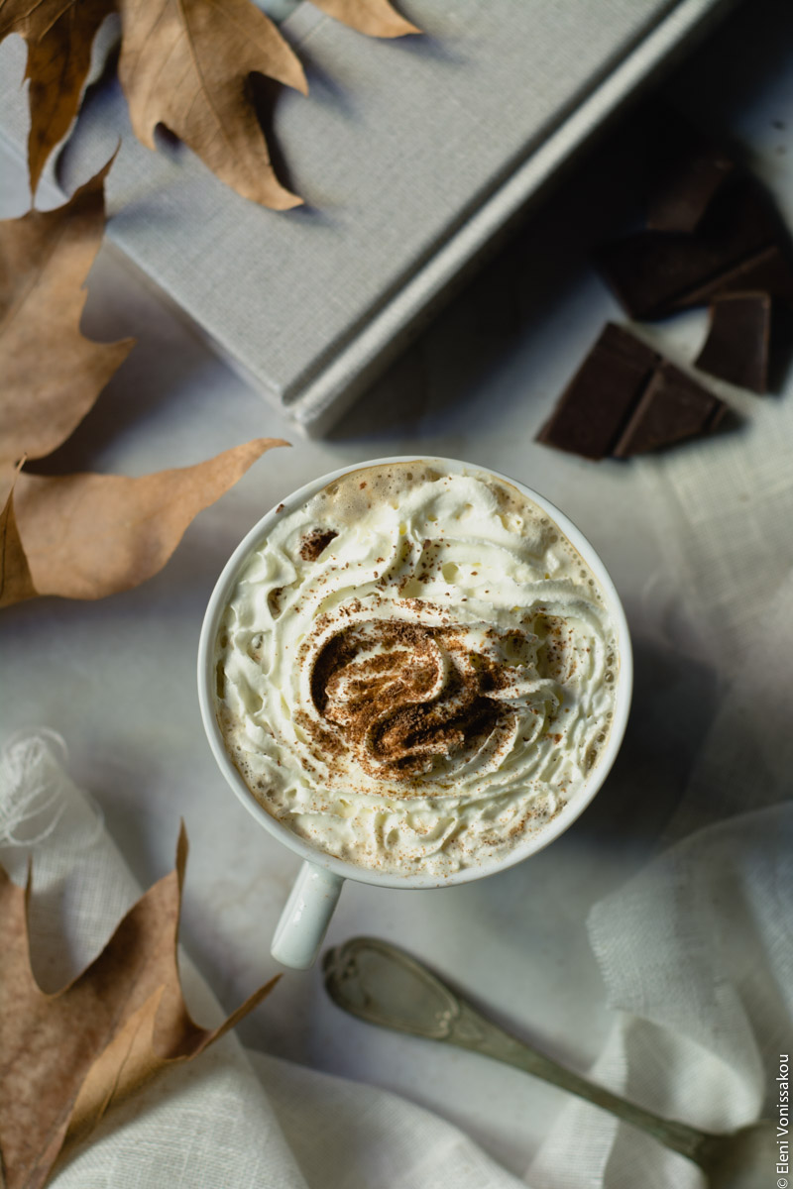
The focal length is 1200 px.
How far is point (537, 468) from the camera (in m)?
0.32
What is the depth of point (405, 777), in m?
0.24
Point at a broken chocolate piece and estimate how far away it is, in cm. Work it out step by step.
Location: (626, 402)
Edges: (553, 411), (717, 397)
Apparent span = √((717 − 553)² + (411 − 397)²) = 165 px
Real span ≈ 4.3 cm
Depth = focal length × real span / apparent span = 1200 × 4.3 / 165 = 31.3 cm
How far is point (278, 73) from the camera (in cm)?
27.3
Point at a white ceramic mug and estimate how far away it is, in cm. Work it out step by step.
Location: (323, 866)
Edges: (274, 955), (544, 501)
Apparent span = √((544 − 274)² + (955 − 501)²) = 528 px
Real span ≈ 10.9 cm
Depth = focal length × real span / apparent span = 1200 × 10.9 / 528 = 24.8 cm
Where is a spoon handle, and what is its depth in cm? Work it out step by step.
Location: (463, 1026)
Edges: (327, 955), (702, 1151)
Apparent span = √((702 − 327)² + (1151 − 955)²) = 423 px
Real span ≈ 10.9 cm
Depth = focal length × real span / apparent span = 1200 × 10.9 / 423 = 30.9 cm
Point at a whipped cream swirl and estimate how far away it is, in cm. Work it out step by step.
Location: (416, 670)
Edges: (388, 869), (441, 474)
Apparent span = √((441 − 388)² + (869 − 474)²) = 399 px
Real span ≈ 8.1 cm
Depth = focal length × real span / apparent span = 1200 × 8.1 / 399 = 24.4 cm
